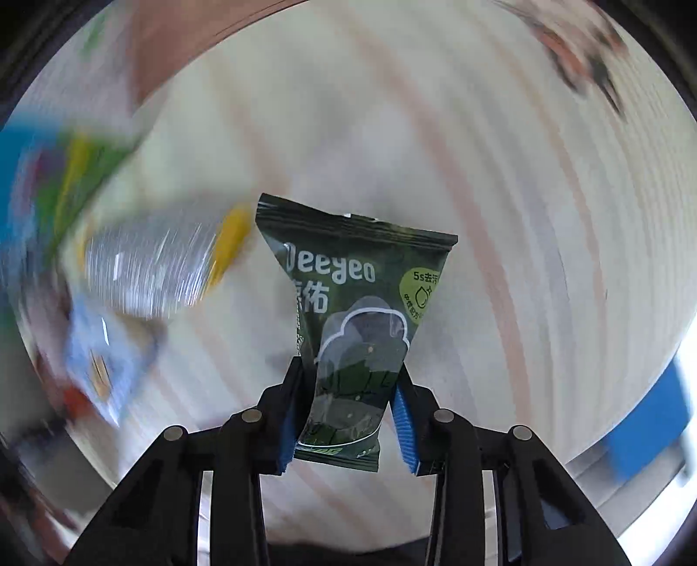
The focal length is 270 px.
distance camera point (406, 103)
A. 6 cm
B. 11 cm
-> B. 11 cm
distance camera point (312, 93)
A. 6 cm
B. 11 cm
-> B. 11 cm
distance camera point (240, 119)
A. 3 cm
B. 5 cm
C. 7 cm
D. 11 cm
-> D. 11 cm
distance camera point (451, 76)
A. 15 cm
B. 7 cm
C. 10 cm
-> C. 10 cm
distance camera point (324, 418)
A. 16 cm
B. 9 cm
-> B. 9 cm
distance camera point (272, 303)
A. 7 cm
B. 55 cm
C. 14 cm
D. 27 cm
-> C. 14 cm
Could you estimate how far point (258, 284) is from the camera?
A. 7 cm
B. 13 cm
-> B. 13 cm
